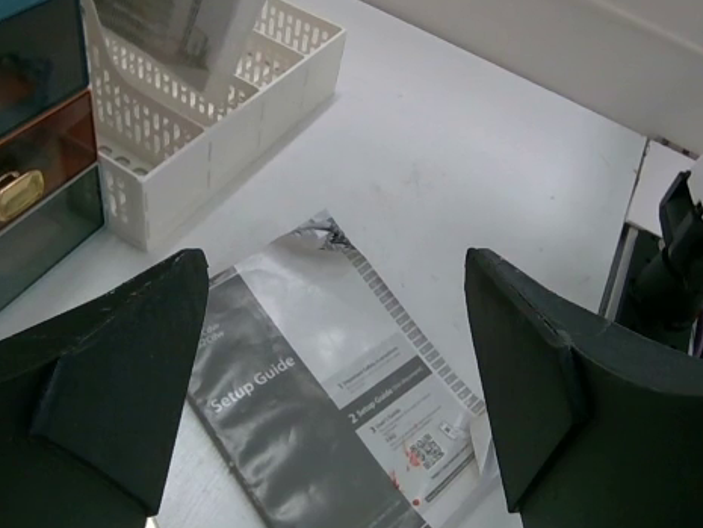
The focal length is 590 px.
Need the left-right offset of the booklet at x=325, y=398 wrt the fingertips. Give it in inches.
left by 0.6
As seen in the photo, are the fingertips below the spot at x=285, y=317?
no
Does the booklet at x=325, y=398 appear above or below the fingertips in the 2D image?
below
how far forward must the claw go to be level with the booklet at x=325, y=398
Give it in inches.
3.2
